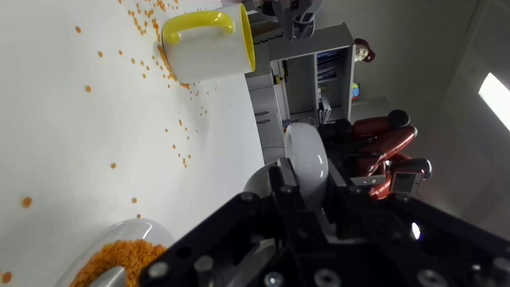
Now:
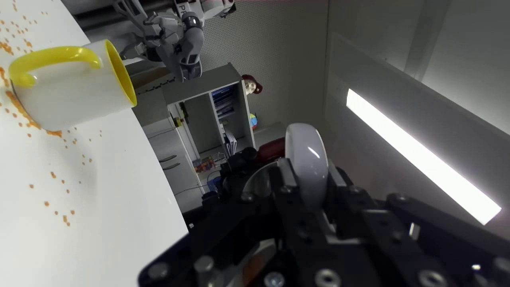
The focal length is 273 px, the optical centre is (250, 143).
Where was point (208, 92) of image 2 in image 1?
[314, 53]
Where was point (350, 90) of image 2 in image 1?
[490, 75]
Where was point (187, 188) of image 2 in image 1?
[272, 146]
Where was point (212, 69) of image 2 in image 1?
[324, 29]
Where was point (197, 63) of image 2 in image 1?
[311, 22]
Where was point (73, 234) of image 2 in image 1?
[187, 175]
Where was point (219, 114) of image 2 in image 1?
[319, 78]
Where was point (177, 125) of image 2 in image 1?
[275, 82]
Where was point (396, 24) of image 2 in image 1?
out of view
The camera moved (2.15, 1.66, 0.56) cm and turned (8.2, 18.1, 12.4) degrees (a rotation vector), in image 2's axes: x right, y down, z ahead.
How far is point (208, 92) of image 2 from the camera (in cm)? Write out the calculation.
In image 1: (314, 53)
Lens distortion: small
Corrected for the turn = (314, 53) rotated by (-8.2, -18.1, -12.4) degrees = (211, 94)
Parallax in x = 211 - 208 = 3 px, too small to triangulate
Depth ≈ 242.8 cm
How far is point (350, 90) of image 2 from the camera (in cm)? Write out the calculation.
In image 1: (490, 75)
Lens distortion: small
Corrected for the turn = (490, 75) rotated by (-8.2, -18.1, -12.4) degrees = (352, 92)
Parallax in x = 352 - 350 = 2 px, too small to triangulate
Depth ≈ 256.2 cm
